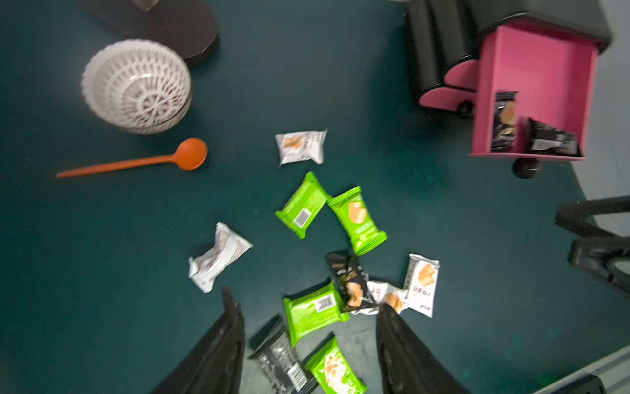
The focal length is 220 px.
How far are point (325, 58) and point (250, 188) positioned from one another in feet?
0.872

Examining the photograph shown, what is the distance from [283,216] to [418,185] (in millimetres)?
242

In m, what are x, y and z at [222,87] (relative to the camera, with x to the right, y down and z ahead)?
(-0.140, -0.152, 0.349)

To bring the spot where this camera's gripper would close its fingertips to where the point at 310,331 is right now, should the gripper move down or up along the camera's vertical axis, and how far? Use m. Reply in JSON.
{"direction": "down", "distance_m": 0.118}

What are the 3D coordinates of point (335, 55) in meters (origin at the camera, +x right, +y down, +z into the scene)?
(0.045, -0.235, 0.412)

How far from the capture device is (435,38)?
1.235 feet

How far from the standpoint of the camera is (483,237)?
0.391 meters

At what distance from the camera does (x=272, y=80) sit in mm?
371

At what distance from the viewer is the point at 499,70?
315 mm

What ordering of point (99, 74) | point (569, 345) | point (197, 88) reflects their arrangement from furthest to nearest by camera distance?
point (569, 345), point (197, 88), point (99, 74)

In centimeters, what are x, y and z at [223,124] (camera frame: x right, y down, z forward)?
(-13.3, -9.3, 33.6)

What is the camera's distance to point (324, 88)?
390 mm

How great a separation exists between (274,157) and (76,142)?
0.842 feet

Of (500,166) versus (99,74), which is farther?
(500,166)

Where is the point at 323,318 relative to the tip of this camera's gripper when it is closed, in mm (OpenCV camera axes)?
(16, 106, 193)

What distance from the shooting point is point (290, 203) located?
1.041ft

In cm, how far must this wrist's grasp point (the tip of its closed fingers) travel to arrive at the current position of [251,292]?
22.6

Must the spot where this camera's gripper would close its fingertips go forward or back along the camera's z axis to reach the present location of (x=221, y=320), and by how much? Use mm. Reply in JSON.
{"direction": "back", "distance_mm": 18}

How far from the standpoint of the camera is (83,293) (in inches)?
10.02

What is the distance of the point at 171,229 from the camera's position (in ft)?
0.947

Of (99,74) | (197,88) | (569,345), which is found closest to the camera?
(99,74)

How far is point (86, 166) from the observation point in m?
0.284

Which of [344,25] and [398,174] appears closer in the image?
[398,174]

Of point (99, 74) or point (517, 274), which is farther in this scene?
point (517, 274)

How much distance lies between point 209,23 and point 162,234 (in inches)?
12.02

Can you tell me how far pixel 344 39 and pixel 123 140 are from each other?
1.312 ft

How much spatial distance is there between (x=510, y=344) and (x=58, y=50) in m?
0.794
